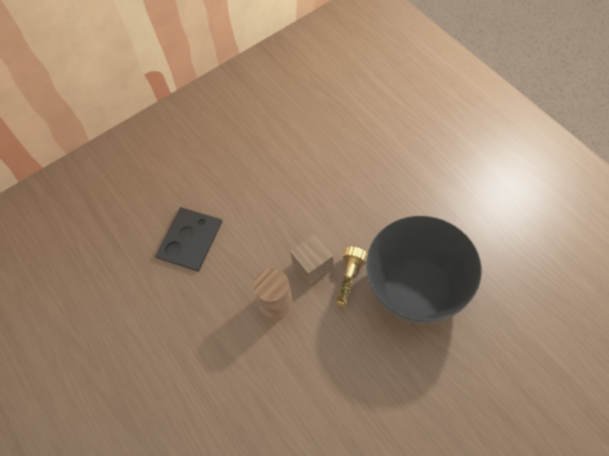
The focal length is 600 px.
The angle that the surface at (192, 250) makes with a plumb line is 90 deg.
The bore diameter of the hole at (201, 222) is 13 mm.
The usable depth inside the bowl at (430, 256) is 84 mm.
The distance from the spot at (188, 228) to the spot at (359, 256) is 296 mm.
